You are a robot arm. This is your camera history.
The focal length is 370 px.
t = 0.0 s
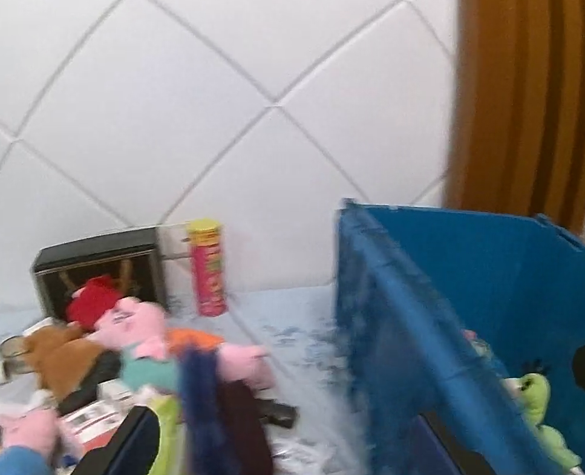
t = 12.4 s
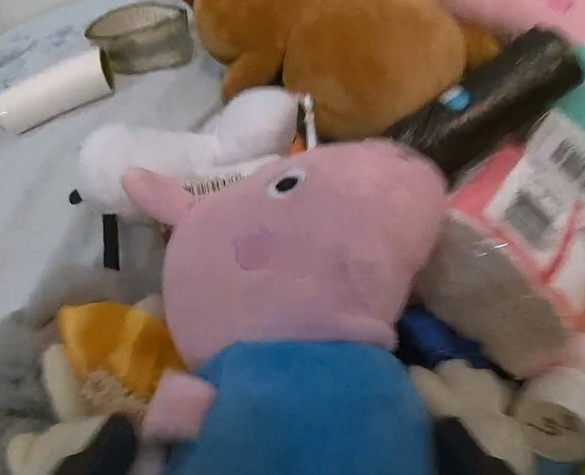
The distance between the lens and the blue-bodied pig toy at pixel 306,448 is 8 centimetres.
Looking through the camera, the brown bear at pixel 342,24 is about 18 centimetres away.
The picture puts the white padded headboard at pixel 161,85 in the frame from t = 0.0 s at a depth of 71 centimetres.
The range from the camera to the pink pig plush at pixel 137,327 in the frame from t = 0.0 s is 52 centimetres.
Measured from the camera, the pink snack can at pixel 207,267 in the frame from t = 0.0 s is 74 centimetres away.
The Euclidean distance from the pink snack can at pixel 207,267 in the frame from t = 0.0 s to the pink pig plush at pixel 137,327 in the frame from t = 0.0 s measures 24 centimetres.
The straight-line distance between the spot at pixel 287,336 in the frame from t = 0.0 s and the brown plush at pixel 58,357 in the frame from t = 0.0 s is 44 centimetres.
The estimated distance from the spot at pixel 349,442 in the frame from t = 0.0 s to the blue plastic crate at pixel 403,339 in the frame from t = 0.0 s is 28 centimetres.
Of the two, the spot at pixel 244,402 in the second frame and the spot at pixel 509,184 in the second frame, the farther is the spot at pixel 509,184 in the second frame.
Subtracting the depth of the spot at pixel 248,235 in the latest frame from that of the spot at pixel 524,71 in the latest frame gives 3 centimetres.
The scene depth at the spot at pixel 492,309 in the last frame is 13 centimetres.
